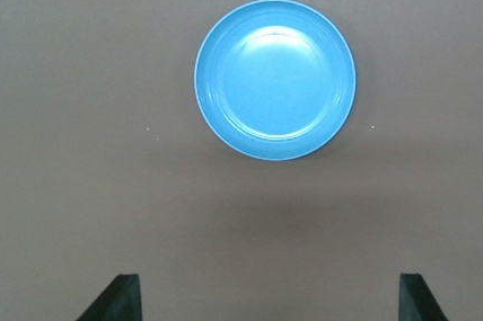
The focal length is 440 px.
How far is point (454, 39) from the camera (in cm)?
54.4
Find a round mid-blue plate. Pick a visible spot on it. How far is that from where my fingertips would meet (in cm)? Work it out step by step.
Where the fingertips would meet: at (271, 283), depth ≈ 16.4 cm
Round mid-blue plate: at (274, 63), depth ≈ 55.0 cm
Ahead = object depth − fingertip depth = 55.0 − 16.4 = 38.6 cm
Right of the fingertips ≈ -2.0 cm
Down from the fingertips ≈ -13.1 cm
Straight-line distance = √(ahead² + right² + down²) = √(38.6² + (-2.0)² + (-13.1)²) = 40.8 cm
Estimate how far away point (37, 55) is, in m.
0.563
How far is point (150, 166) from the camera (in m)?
0.580
